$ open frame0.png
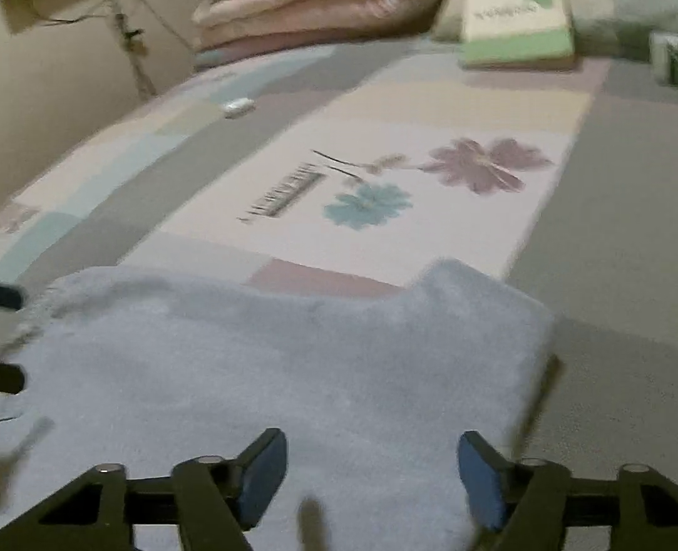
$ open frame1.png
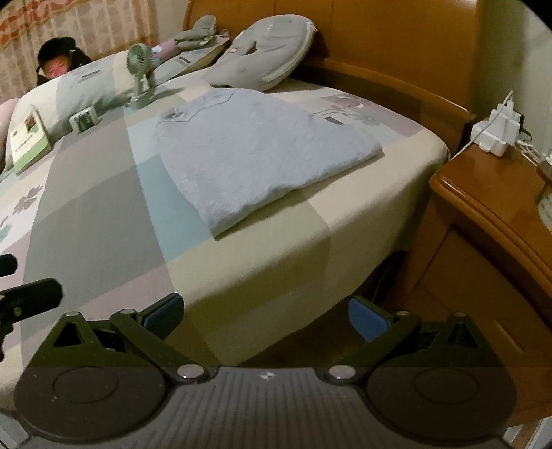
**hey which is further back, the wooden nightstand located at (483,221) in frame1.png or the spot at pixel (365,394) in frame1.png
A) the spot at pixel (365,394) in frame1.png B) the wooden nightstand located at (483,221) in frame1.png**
B)

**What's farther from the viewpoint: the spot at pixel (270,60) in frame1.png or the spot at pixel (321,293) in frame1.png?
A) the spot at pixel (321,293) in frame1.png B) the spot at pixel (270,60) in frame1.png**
B)

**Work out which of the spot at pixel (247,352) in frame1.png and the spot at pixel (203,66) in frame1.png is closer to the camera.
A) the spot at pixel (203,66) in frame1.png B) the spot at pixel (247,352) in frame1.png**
B)

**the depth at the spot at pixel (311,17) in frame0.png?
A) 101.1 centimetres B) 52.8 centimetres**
A)

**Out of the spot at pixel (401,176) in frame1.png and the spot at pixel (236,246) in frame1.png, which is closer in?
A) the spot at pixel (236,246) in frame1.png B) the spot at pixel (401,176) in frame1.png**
A)

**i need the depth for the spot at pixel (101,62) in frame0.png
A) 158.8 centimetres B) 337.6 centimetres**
A)

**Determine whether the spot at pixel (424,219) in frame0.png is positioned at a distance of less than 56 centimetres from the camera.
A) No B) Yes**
B)

